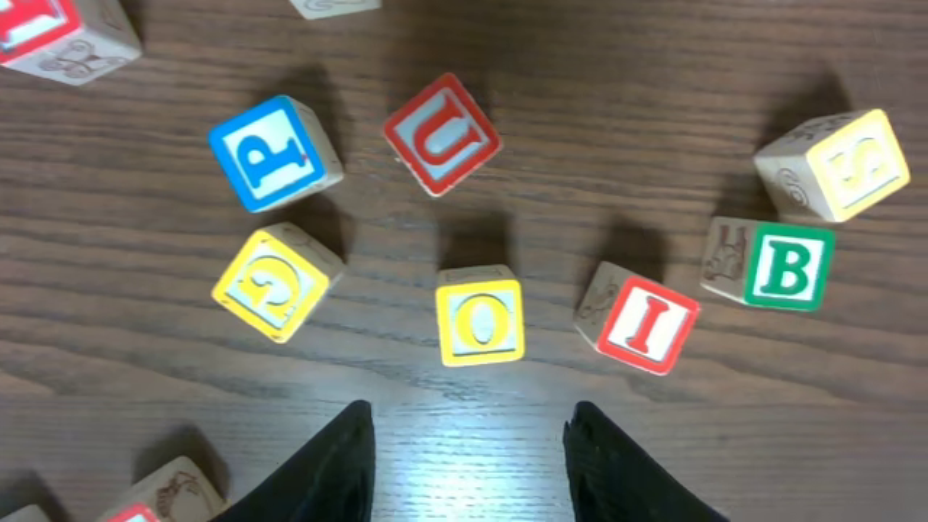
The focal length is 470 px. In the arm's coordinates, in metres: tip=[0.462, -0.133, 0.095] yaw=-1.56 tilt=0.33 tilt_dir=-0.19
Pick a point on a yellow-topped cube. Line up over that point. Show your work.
Yellow-topped cube: at (479, 296)
Where the gripper would land: (450, 329)
Gap right in the image ~ 0.009 m
Gap up in the image ~ 0.012 m
Image right, in the arm's axes = (cos(yaw), sin(yaw)) = (cos(-1.56), sin(-1.56)) = (0.011, -1.000)
Image up, in the arm's axes = (-sin(yaw), cos(yaw)) = (1.000, 0.011)
Move = gap right * image right + gap up * image up = 0.009 * (0.011, -1.000) + 0.012 * (1.000, 0.011) = (0.012, -0.009) m
New position = tip + move = (0.462, -0.133) + (0.012, -0.009) = (0.474, -0.142) m
Length of the move = sqrt(0.012**2 + (-0.009)**2) = 0.015 m
Already lined up (within 0.02 m)? 0.015 < 0.02, so yes
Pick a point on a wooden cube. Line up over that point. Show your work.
Wooden cube: at (833, 167)
Where the gripper would land: (450, 329)
Gap right in the image ~ 0.132 m
Gap up in the image ~ 0.058 m
Image right, in the arm's axes = (cos(yaw), sin(yaw)) = (cos(-1.56), sin(-1.56)) = (0.011, -1.000)
Image up, in the arm's axes = (-sin(yaw), cos(yaw)) = (1.000, 0.011)
Move = gap right * image right + gap up * image up = 0.132 * (0.011, -1.000) + 0.058 * (1.000, 0.011) = (0.059, -0.131) m
New position = tip + move = (0.462, -0.133) + (0.059, -0.131) = (0.521, -0.264) m
Length of the move = sqrt(0.059**2 + (-0.131)**2) = 0.144 m
Already lined up (within 0.02 m)? 0.144 >= 0.02, so no
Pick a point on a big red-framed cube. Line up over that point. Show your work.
Big red-framed cube: at (440, 131)
Where the gripper would land: (450, 329)
Gap right in the image ~ -0.004 m
Gap up in the image ~ 0.067 m
Image right, in the arm's axes = (cos(yaw), sin(yaw)) = (cos(-1.56), sin(-1.56)) = (0.011, -1.000)
Image up, in the arm's axes = (-sin(yaw), cos(yaw)) = (1.000, 0.011)
Move = gap right * image right + gap up * image up = -0.004 * (0.011, -1.000) + 0.067 * (1.000, 0.011) = (0.067, 0.005) m
New position = tip + move = (0.462, -0.133) + (0.067, 0.005) = (0.529, -0.128) m
Length of the move = sqrt(0.067**2 + 0.005**2) = 0.067 m
Already lined up (within 0.02 m)? 0.067 >= 0.02, so no
